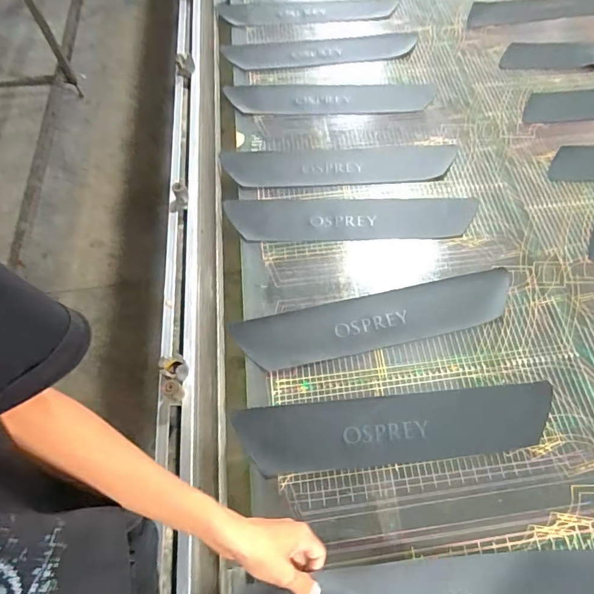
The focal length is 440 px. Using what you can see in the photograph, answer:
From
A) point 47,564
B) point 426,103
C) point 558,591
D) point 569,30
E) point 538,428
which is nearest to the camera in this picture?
point 47,564

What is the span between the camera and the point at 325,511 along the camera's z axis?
57.4 cm

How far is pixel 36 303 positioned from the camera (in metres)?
0.36

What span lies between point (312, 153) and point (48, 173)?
1.64 metres

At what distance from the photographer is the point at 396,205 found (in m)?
0.89

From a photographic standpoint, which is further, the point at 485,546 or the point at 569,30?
the point at 569,30

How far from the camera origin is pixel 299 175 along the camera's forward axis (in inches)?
36.80

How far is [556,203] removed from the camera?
88.5 centimetres

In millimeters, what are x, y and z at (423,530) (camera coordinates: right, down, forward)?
(172, 317, 545)

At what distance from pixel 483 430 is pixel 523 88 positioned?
92.0 cm

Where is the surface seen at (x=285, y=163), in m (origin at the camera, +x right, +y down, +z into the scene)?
(-0.011, -0.263, 0.961)

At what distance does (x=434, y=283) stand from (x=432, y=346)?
0.13 m

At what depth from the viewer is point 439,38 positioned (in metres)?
1.27

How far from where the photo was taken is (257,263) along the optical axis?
32.45 inches

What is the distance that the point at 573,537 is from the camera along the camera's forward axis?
1.694ft

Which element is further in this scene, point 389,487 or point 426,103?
point 426,103

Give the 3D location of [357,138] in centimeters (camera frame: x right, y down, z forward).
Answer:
(13.8, -32.6, 97.7)

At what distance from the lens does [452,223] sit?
84.9cm

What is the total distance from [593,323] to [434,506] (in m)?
0.43

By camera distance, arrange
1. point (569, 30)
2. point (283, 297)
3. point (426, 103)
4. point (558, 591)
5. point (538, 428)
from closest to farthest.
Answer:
1. point (558, 591)
2. point (538, 428)
3. point (283, 297)
4. point (426, 103)
5. point (569, 30)

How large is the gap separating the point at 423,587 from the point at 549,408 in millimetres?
329

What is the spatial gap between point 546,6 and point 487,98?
59.2 cm

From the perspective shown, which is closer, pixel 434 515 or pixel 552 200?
pixel 434 515
